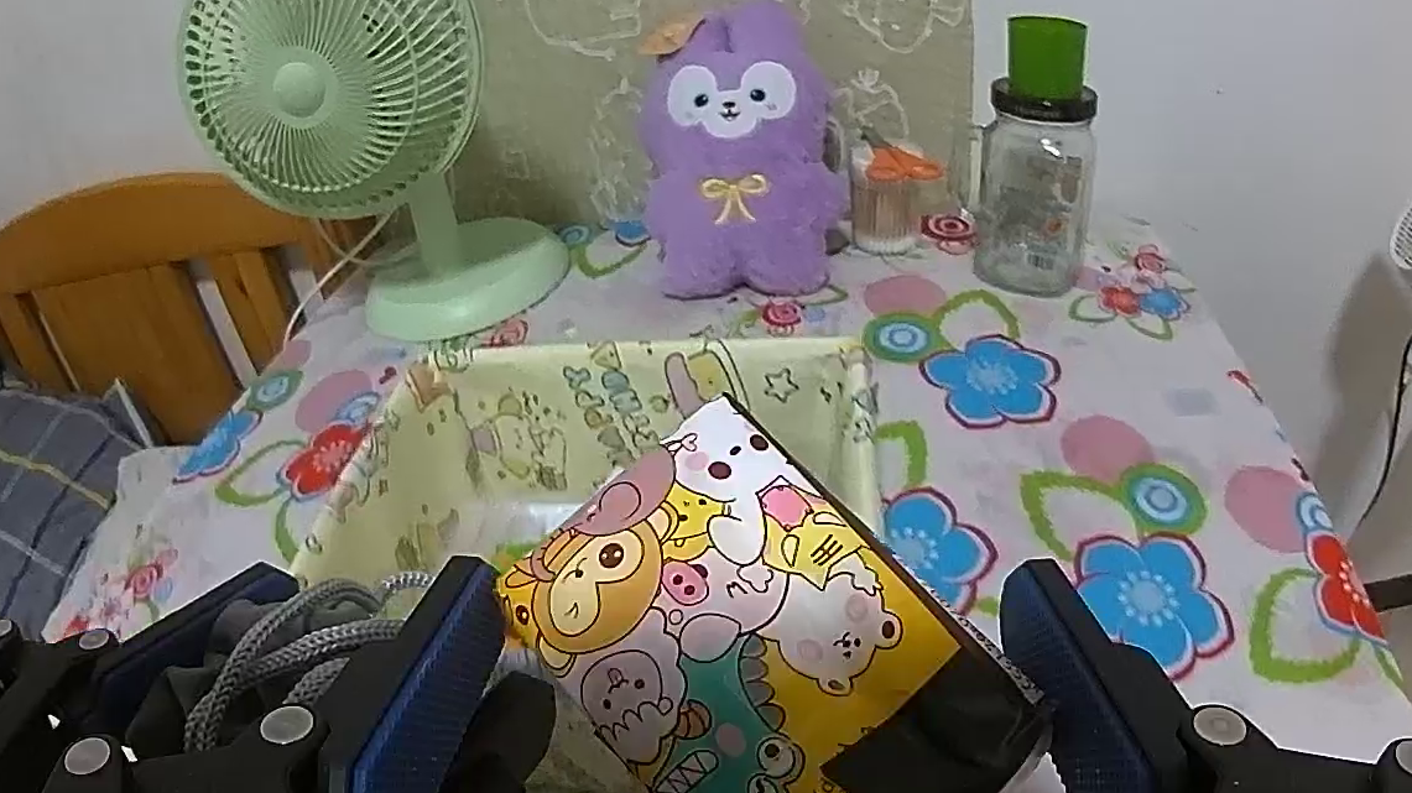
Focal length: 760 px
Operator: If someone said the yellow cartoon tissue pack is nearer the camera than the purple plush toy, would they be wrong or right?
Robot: right
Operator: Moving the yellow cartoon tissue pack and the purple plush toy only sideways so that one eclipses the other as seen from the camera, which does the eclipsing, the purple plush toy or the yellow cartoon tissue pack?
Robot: the yellow cartoon tissue pack
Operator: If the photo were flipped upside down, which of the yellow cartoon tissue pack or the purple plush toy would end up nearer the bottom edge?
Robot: the purple plush toy
